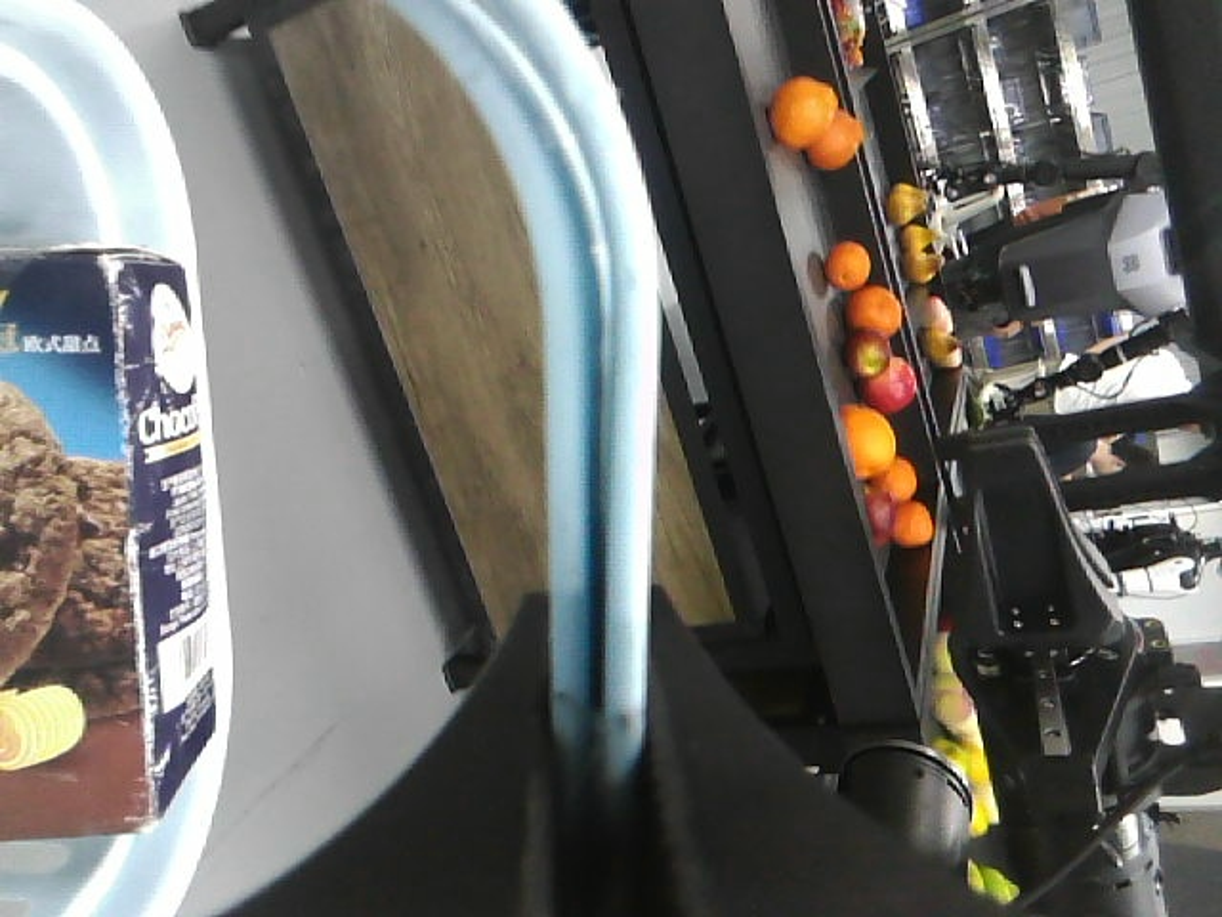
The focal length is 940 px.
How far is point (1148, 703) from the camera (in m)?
0.316
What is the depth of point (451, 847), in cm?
6.9
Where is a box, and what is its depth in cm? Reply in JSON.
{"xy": [107, 696], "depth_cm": 19.4}
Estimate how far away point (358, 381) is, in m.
1.507
